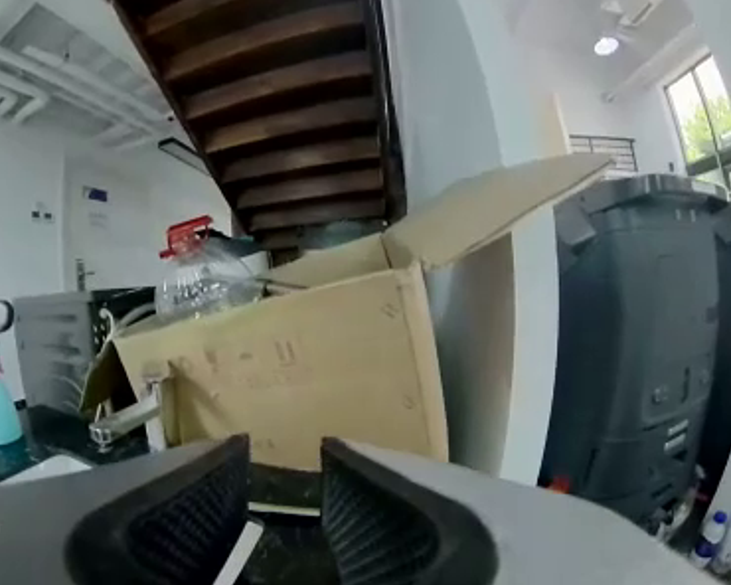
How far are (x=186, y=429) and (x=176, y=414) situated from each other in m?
0.05

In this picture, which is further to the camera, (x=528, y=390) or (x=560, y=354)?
(x=560, y=354)

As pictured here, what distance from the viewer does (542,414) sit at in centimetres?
57.0

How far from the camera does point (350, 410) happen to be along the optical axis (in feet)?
1.20

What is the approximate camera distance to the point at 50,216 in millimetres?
1459

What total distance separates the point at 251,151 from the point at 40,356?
1756 millimetres

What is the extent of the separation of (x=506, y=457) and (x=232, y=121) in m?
2.12

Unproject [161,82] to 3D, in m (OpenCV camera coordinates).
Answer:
(-1.067, -1.218, 1.205)

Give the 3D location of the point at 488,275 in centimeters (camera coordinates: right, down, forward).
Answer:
(28.3, -3.8, 69.1)

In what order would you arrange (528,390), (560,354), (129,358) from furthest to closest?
(560,354)
(528,390)
(129,358)

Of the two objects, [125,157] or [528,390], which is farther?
[125,157]

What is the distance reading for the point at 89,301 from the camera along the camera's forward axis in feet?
1.77

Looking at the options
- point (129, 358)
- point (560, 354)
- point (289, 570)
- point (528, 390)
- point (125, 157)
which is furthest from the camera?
point (125, 157)

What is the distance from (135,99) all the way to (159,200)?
1.35 meters

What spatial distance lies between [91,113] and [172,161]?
126.3cm

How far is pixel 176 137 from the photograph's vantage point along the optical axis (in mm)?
2243

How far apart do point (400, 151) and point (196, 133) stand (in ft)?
4.71

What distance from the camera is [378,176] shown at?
6.804ft

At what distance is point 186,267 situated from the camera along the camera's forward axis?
0.55 m

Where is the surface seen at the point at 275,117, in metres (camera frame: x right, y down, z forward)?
(-0.507, -1.093, 1.634)

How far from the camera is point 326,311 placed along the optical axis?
339 mm

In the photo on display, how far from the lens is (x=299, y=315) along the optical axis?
343 millimetres

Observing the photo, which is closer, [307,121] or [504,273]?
[504,273]
